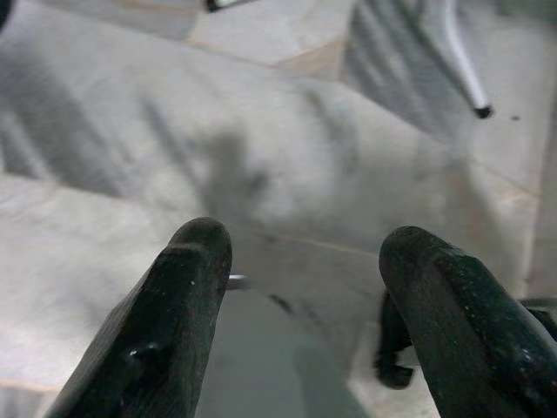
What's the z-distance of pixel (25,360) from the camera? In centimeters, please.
It's roughly 55 cm from the lens.

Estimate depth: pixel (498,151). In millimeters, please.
That's 788 mm.

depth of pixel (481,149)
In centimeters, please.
Roughly 78 cm.

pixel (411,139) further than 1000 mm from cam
No.

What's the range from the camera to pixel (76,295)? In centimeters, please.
57 cm from the camera.

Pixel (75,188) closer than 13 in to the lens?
No.

